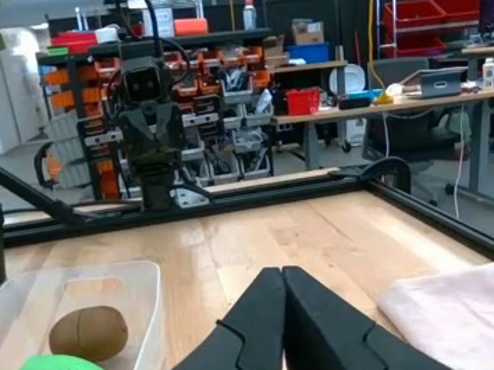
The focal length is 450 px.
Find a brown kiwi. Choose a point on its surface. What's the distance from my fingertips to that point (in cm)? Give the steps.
Where the fingertips would meet: at (280, 283), depth ≈ 10.9 cm
Brown kiwi: at (89, 333), depth ≈ 37.1 cm
Ahead = object depth - fingertip depth = 37.1 - 10.9 = 26.2 cm
Right of the fingertips ≈ -13.3 cm
Down from the fingertips ≈ 8.6 cm
Distance = sqrt(ahead^2 + right^2 + down^2) = sqrt(26.2^2 + (-13.3)^2 + 8.6^2) = 30.6 cm
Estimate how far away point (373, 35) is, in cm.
452.2
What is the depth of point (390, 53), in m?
4.514
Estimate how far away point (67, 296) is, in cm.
52.6
